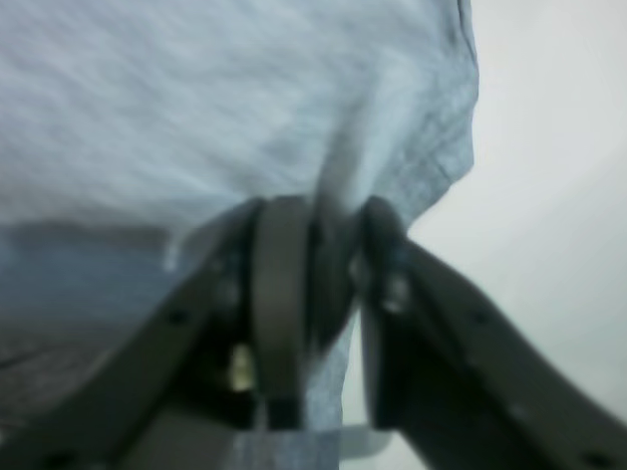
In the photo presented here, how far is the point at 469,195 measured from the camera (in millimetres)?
196

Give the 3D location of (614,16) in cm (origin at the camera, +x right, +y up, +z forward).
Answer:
(11.5, 8.3, 20.3)

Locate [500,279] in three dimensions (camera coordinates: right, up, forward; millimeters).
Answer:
(73, -17, 207)

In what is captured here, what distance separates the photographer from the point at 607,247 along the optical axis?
0.223m

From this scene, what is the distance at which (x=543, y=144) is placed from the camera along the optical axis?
8.01 inches

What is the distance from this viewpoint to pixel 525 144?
20.1 cm

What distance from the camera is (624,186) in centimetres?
22.0

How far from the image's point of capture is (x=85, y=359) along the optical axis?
0.481ft

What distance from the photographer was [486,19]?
18.6cm

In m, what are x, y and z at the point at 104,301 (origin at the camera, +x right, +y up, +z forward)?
(-0.054, -0.018, 0.147)

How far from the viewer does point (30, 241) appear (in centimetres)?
14.1

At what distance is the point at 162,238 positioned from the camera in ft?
0.486
